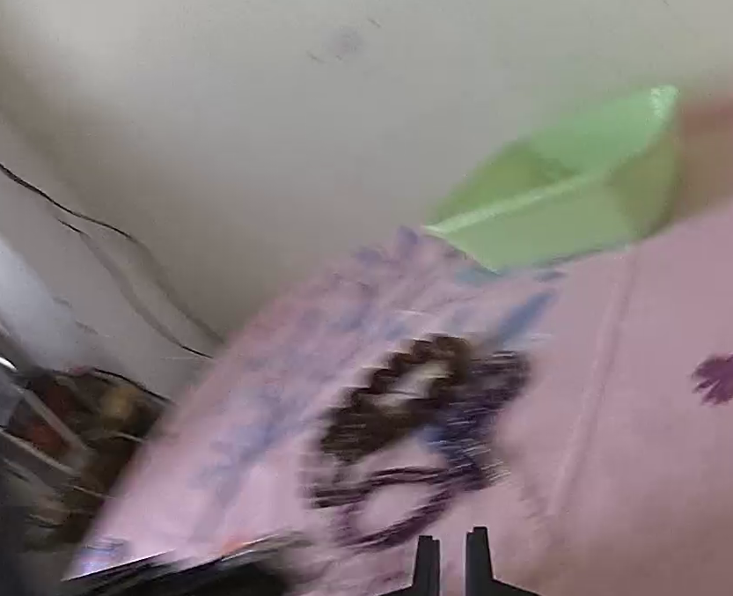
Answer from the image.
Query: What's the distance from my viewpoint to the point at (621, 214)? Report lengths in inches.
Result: 11.0 in.
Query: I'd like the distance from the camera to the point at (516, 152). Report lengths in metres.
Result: 0.449 m.
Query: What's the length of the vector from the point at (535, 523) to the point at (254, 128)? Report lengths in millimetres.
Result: 546 mm.
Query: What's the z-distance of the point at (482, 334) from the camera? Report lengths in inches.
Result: 12.4 in.
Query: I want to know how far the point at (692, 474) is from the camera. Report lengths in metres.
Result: 0.149 m.
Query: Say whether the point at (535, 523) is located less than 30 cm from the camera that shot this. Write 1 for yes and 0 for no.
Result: 1
